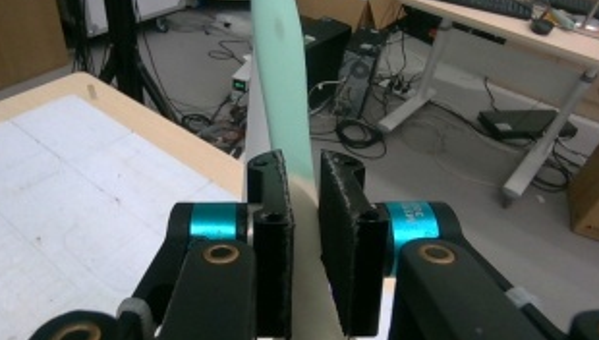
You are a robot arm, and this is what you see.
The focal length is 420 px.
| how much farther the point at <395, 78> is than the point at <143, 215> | 1769 millimetres |
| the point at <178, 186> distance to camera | 654 millimetres |
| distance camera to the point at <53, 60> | 2002 millimetres |
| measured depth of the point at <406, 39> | 2903 millimetres |
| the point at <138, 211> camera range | 603 millimetres |
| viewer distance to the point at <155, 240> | 568 millimetres |
